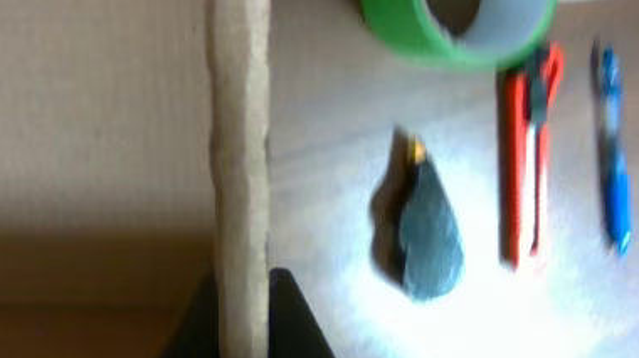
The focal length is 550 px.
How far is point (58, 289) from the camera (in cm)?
17.3
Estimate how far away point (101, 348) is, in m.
0.168
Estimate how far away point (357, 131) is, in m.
0.314
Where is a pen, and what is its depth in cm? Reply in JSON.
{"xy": [611, 152], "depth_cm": 36.6}
